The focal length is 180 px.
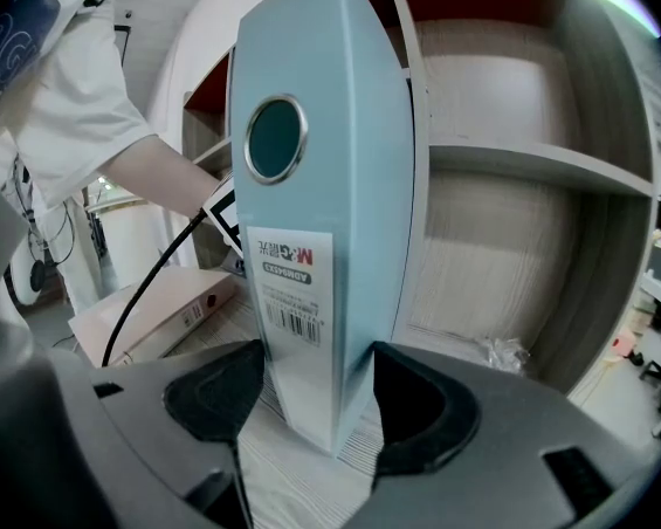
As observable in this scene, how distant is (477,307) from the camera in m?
0.241

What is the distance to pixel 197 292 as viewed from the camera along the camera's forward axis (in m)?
0.304

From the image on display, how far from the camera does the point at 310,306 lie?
0.208 ft

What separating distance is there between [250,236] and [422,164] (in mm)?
144

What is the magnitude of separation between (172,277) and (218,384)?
1.548ft

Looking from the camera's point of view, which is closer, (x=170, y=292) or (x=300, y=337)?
(x=300, y=337)

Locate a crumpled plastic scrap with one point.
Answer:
(491,350)

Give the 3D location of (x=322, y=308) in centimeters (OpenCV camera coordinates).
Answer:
(-0.3, 1.5, 6.2)

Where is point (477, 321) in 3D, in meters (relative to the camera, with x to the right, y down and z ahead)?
(0.247, 0.097, 0.246)

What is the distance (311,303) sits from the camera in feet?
0.206

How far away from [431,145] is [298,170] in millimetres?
133

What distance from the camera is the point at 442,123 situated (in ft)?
0.613

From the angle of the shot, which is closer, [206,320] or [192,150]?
[206,320]

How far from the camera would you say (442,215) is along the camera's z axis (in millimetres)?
233

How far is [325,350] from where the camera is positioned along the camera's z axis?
6.9 cm

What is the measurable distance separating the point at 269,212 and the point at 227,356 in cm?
6.2

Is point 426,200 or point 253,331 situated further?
point 253,331

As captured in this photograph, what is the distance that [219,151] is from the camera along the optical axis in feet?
0.910
